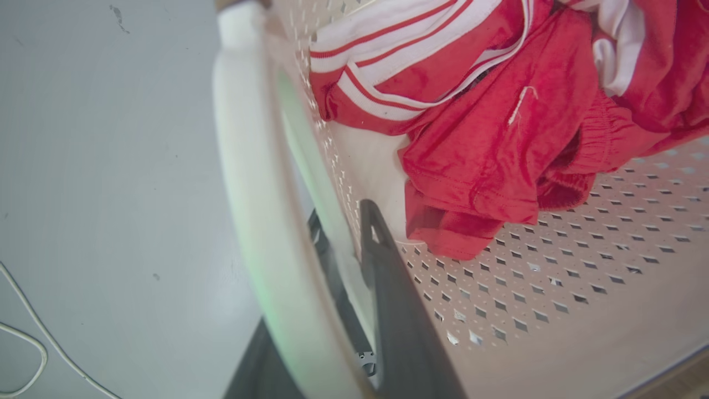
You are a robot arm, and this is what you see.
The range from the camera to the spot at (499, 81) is 19.1 centimetres.
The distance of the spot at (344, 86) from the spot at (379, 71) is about 2.7 centimetres.
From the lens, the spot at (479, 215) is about 21.2 centimetres away.
